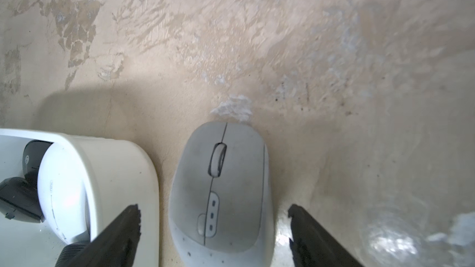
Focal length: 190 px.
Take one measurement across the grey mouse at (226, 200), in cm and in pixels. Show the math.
Actual size ≈ 6.3 cm
Edges: (169, 200), (271, 200)
Size in pixels = 271 - 169 = 102 px
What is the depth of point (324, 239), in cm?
7.1
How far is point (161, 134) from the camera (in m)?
0.173
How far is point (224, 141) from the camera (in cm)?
11.8
